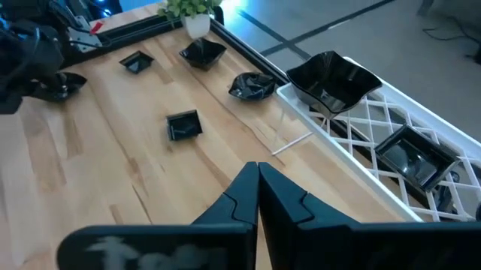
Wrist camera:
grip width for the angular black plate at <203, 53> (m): 0.080
